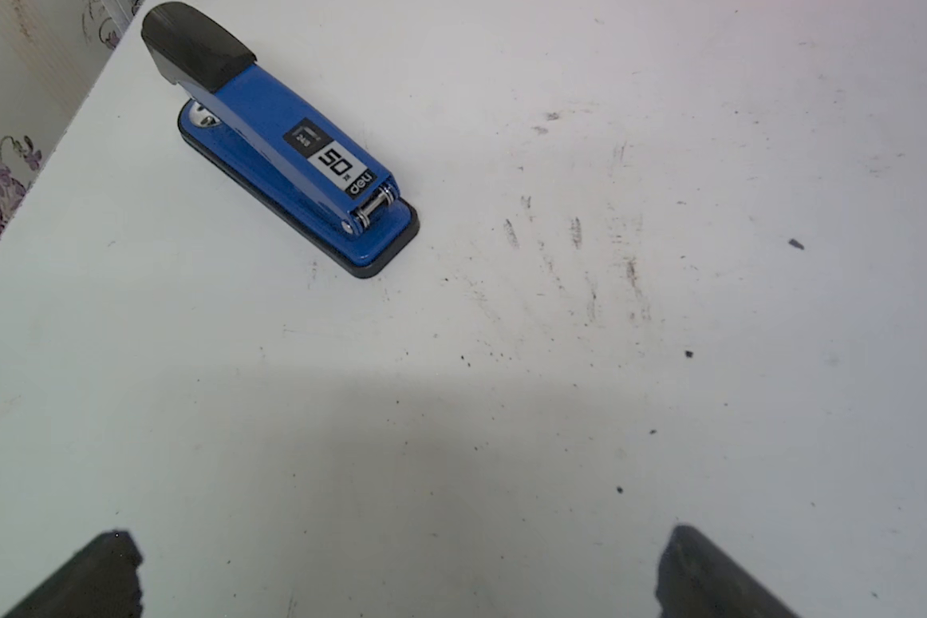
Quick question, how long is the blue stapler?
A: 122 cm
B: 60 cm
C: 15 cm
D: 30 cm
C
Guess how far the blue stapler is from the lens.
A: 8 cm
B: 13 cm
C: 21 cm
D: 5 cm
C
